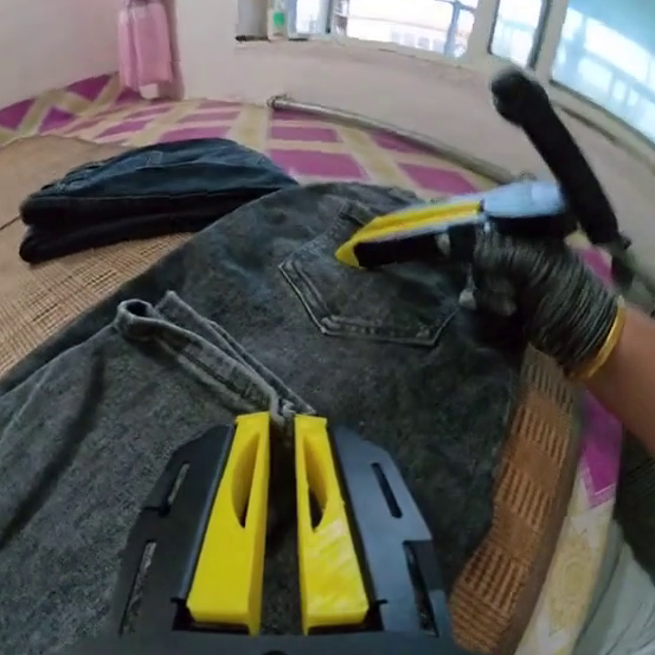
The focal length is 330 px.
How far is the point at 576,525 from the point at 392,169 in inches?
24.34

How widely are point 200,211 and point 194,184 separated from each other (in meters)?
0.036

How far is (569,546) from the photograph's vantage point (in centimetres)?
15.4

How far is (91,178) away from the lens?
311mm

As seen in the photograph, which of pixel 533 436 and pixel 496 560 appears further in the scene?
pixel 533 436

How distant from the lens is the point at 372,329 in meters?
0.232

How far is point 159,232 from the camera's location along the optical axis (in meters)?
0.312

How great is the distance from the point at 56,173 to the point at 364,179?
568 millimetres

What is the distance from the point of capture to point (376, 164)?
621 mm

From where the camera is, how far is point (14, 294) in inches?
9.07

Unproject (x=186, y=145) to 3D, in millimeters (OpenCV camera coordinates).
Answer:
(-191, -275, 433)

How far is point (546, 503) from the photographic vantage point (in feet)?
0.559

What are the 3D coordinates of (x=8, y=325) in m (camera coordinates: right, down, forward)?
(-0.263, -0.021, 0.203)

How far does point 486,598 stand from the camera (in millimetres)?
124

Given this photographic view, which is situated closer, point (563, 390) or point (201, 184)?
point (563, 390)

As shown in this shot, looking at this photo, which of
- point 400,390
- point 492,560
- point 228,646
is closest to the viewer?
point 228,646

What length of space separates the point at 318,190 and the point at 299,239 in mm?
97

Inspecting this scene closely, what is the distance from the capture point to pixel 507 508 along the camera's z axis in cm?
16.3

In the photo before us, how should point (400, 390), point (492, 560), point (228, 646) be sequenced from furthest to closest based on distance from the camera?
1. point (400, 390)
2. point (492, 560)
3. point (228, 646)

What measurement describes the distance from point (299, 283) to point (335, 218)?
0.101 m

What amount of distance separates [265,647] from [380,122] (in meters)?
1.065

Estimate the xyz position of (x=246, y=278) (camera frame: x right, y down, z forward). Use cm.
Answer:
(-5.9, -3.8, 24.7)

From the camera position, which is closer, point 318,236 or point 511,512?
point 511,512
